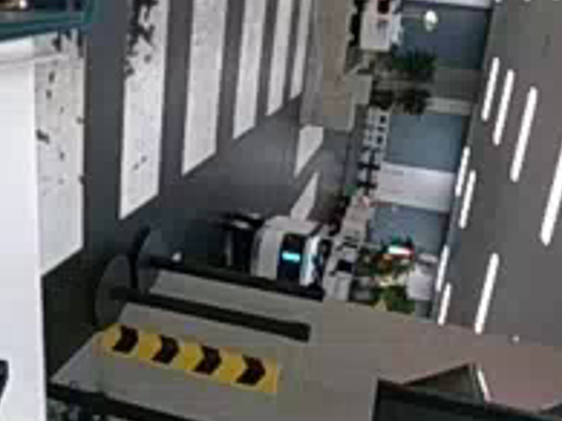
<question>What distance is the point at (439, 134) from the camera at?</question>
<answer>It's roughly 597.0 in from the lens.</answer>
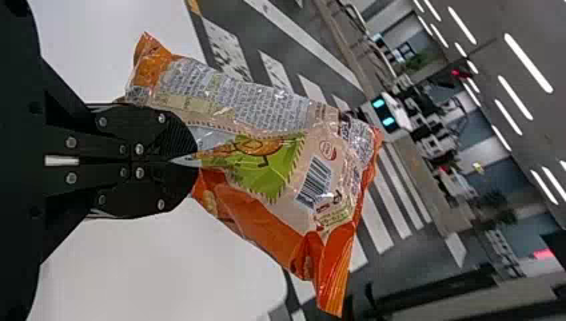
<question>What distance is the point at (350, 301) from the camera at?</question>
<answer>It's roughly 81.1 in from the lens.</answer>
